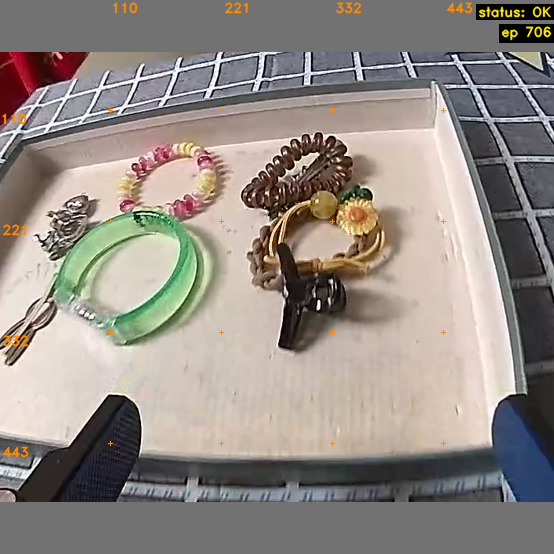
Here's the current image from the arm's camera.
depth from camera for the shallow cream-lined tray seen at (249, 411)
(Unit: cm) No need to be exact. 18 cm
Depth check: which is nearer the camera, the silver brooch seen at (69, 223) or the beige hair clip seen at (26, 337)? the beige hair clip
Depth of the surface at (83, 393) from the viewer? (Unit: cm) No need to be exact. 20 cm
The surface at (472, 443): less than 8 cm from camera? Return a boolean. false
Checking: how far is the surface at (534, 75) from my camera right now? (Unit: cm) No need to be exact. 30 cm
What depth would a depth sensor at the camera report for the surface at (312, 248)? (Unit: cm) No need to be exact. 23 cm
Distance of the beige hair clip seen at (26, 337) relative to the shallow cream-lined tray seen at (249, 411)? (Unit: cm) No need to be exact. 13 cm
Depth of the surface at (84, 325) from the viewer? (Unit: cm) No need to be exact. 23 cm
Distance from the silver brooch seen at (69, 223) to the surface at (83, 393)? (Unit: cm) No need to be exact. 11 cm
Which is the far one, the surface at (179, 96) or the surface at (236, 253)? the surface at (179, 96)
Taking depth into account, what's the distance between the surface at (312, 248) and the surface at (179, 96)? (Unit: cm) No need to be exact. 21 cm
